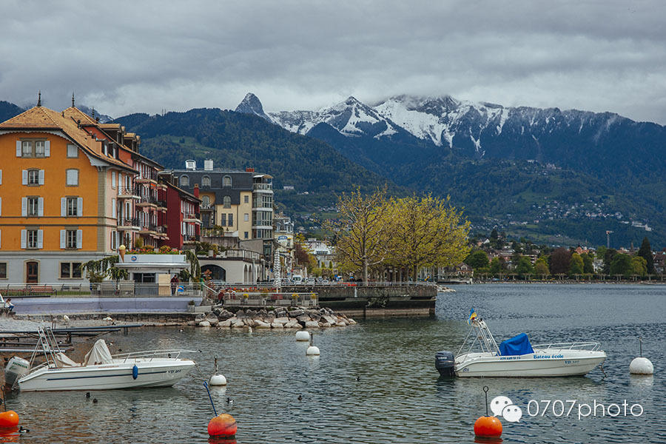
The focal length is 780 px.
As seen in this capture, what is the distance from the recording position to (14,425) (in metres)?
32.7

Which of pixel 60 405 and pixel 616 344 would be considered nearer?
pixel 60 405

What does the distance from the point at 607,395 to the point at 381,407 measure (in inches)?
498

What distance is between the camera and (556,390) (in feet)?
140

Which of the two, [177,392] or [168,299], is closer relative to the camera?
[177,392]

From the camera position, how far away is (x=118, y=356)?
46938 mm

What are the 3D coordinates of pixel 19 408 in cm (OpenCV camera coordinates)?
(-1460, 871, 3647)

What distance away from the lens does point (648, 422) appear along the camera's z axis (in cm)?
3497

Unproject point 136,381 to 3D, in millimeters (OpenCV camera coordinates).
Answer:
(-10332, 8386, 41156)

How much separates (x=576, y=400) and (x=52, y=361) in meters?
27.5

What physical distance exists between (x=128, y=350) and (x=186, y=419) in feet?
70.0

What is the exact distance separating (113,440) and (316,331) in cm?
4356

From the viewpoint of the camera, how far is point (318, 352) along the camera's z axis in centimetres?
5519

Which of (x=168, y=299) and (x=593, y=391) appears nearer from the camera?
(x=593, y=391)

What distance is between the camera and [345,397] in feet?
133

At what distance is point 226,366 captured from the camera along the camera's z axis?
49.4 meters

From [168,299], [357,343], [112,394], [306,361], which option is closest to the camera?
[112,394]

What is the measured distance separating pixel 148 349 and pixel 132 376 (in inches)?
641

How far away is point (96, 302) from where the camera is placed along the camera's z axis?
7644 cm

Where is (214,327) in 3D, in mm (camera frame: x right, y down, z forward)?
(-11401, 10123, 75125)

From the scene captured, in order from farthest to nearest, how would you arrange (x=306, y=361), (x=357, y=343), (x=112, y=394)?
(x=357, y=343), (x=306, y=361), (x=112, y=394)

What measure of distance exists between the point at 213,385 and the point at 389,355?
17904mm

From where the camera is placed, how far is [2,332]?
1886 inches
